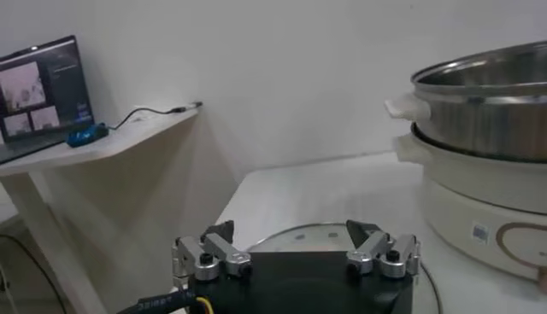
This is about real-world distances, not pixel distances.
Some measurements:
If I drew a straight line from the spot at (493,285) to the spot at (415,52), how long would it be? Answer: Around 497 millimetres.
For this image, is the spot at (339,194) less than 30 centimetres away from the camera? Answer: No.
